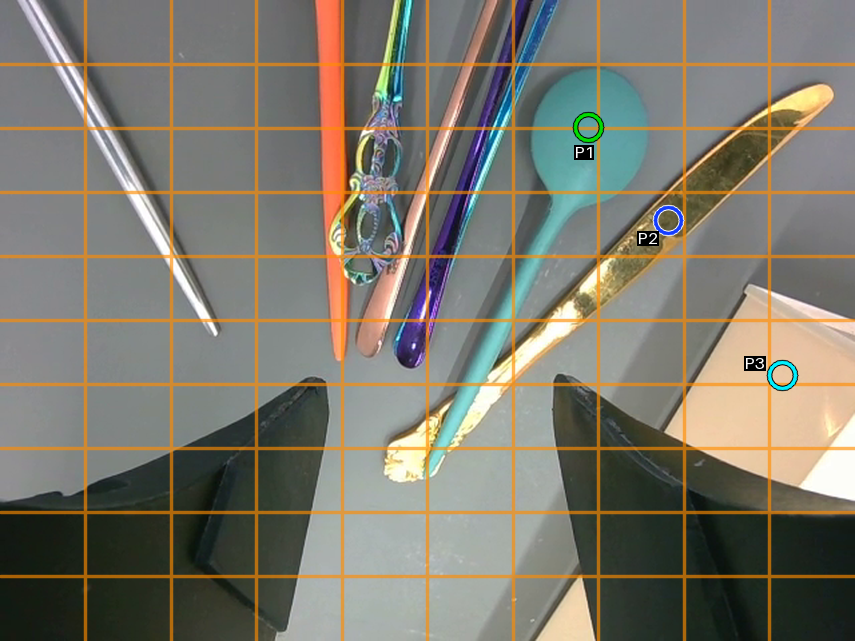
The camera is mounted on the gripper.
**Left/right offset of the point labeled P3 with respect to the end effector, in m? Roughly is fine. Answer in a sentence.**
Lining my fingers up with the point labeled P3 takes a sideways move of 0.12 m to the right.

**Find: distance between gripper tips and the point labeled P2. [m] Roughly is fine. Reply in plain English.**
Distance from the fingertips to the point labeled P2: 0.12 m.

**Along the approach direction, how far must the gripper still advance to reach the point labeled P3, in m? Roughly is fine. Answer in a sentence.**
The forward offset of the point labeled P3 from the gripper's fingertips along the gripper's axis is 0.02 m.

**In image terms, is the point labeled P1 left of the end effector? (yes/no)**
no

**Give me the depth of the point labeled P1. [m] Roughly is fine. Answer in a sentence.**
The range from the camera to the point labeled P1 is 0.17 m.

